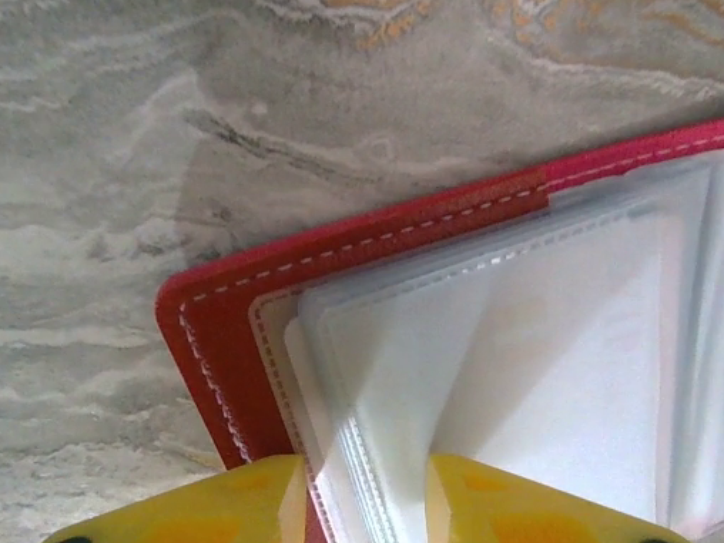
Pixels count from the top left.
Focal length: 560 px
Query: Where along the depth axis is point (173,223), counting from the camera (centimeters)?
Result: 7.5 cm.
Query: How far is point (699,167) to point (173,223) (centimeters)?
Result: 7.8 cm.
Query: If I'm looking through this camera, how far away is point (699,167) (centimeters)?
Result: 8.5 cm.
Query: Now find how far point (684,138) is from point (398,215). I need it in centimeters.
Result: 4.6 cm.
